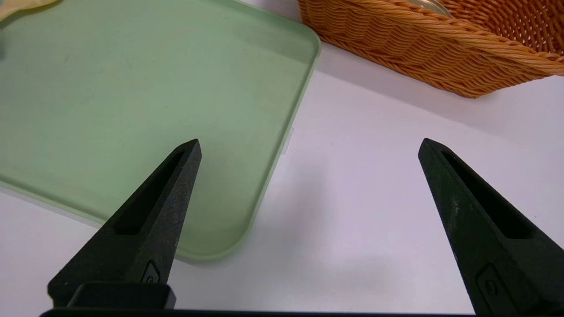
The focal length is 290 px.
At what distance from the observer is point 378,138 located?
0.283 m

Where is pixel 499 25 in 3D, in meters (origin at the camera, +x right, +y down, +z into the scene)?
(0.266, -0.168, 0.350)

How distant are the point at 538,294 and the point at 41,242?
266mm

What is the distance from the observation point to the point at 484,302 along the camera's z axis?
7.5 cm

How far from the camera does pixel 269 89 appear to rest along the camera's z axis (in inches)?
11.32

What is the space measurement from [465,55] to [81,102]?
0.352 metres

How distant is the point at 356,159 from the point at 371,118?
2.11 inches

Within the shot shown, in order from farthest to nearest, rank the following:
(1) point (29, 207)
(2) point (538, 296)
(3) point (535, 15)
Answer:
1. (3) point (535, 15)
2. (1) point (29, 207)
3. (2) point (538, 296)

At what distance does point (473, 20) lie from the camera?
14.42 inches

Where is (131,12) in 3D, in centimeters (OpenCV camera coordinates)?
(-16.5, -16.0, 30.7)

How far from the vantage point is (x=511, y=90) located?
0.344 m

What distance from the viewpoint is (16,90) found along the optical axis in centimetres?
24.7

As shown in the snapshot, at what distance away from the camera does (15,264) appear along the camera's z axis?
191 mm

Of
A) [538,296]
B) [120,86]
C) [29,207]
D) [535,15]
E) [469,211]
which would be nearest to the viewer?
[538,296]

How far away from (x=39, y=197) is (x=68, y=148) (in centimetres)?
4.3

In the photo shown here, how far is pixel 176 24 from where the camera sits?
309mm

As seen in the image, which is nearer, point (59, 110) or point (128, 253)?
point (128, 253)

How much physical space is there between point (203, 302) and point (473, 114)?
32.9cm

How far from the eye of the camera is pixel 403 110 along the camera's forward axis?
304 mm

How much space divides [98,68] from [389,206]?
29.8 centimetres

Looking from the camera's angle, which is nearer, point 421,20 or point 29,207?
point 29,207

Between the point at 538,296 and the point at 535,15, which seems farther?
the point at 535,15

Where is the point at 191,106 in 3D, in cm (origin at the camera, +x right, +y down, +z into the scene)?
(-8.6, -5.1, 26.5)
